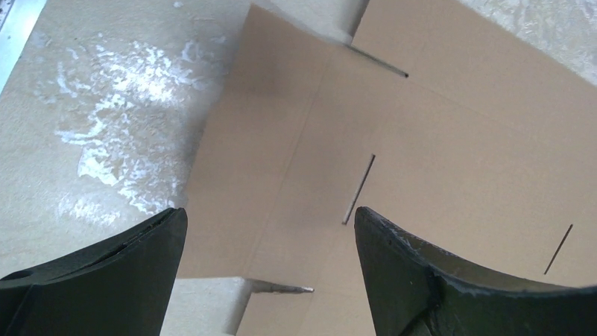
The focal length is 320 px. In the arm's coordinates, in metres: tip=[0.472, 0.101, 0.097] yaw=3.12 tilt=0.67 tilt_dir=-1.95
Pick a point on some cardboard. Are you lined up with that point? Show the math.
Cardboard: pixel (468, 134)
Going straight down, the gripper lands at: (242, 173)
Error right in the image ≈ 0.191 m
Error up in the image ≈ 0.023 m
Image right, in the arm's axes = (cos(yaw), sin(yaw)) = (cos(3.12), sin(3.12)) = (-1.000, 0.022)
Image up, in the arm's axes = (-sin(yaw), cos(yaw)) = (-0.022, -1.000)
Move = error right × image right + error up × image up = 0.191 × (-1.000, 0.022) + 0.023 × (-0.022, -1.000) = (-0.192, -0.019) m
New position = tip + move = (0.472, 0.101) + (-0.192, -0.019) = (0.280, 0.082) m
Distance to move = √((-0.192)² + (-0.019)²) = 0.193 m
Lined up (within 0.02 m)? 0.193 ≥ 0.02, so no
